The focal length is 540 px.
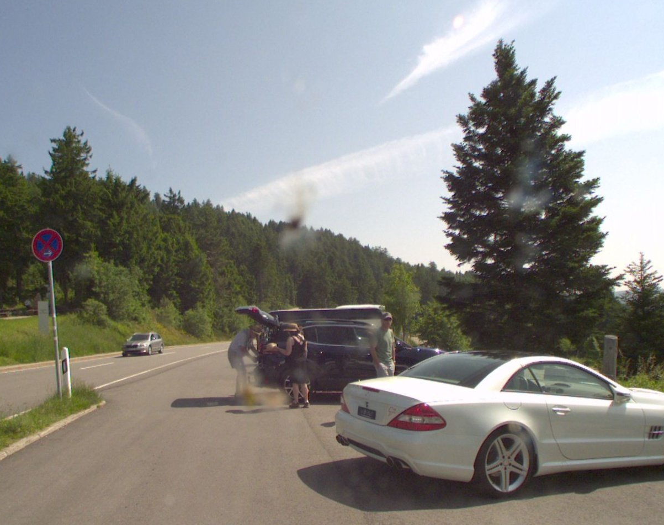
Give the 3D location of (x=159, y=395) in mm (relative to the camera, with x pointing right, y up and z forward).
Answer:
(-3844, -2903, 11209)

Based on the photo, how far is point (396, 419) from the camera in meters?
4.96

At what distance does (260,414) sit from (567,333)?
40.7 ft

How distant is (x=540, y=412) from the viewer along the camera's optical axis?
5308 millimetres

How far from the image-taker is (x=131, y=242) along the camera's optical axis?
2304 inches

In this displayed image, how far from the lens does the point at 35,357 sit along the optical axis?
28282 mm

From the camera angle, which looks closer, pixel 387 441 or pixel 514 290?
pixel 387 441

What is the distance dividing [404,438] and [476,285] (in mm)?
15580

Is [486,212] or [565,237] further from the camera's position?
[486,212]

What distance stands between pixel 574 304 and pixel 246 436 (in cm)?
1409

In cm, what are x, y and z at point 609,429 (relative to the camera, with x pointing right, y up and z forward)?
(277, -169, 567)

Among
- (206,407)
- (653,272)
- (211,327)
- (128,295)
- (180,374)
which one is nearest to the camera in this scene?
(206,407)

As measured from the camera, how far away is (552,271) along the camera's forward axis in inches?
714

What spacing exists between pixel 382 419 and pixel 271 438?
2579 millimetres

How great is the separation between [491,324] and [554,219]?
15.4 ft

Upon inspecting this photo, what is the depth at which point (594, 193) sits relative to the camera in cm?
1940

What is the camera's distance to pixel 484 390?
517 centimetres

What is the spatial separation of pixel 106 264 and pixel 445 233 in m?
40.0

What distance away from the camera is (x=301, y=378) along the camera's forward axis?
9934 mm

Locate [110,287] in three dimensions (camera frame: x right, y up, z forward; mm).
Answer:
(-20794, -2265, 47845)

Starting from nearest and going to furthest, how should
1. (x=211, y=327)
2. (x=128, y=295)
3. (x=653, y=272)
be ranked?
(x=653, y=272)
(x=128, y=295)
(x=211, y=327)

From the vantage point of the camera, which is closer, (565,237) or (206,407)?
(206,407)

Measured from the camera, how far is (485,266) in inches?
746
